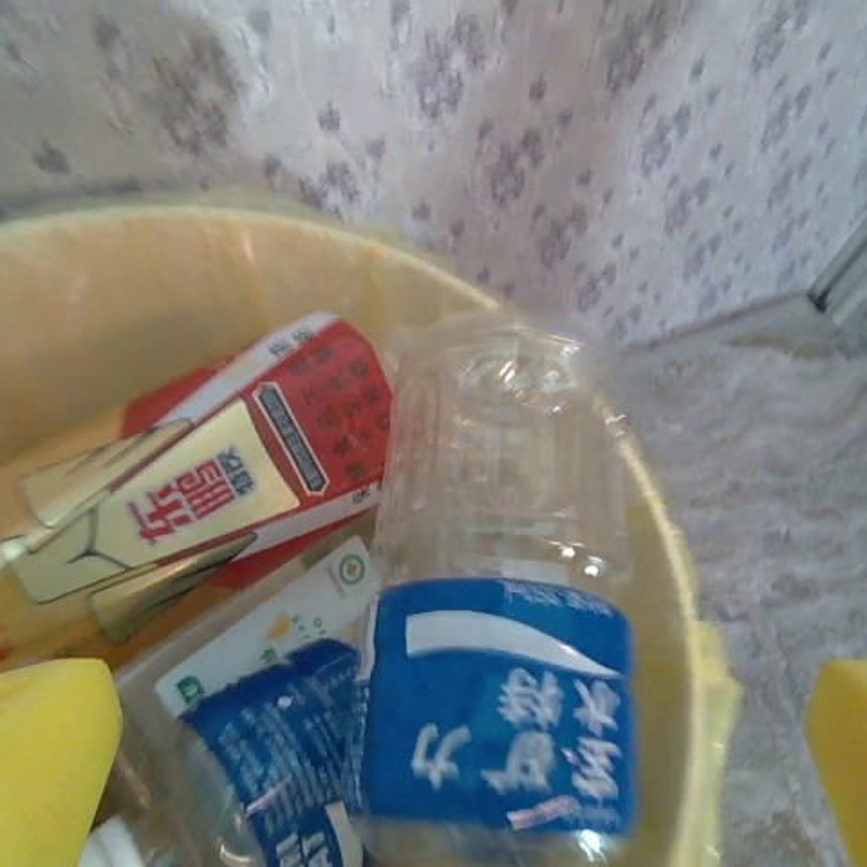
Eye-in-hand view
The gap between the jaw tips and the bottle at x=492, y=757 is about 1.7 in.
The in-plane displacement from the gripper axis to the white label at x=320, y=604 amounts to 1.9 in left and 3.4 in down.
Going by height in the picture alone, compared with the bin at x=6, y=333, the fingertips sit lower.
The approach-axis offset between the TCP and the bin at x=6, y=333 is 6.2 in.
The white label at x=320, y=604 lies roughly 6.4 in from the fingertips.
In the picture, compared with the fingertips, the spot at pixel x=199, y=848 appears lower.
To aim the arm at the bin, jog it 6.0 in left and 0.0 in up.
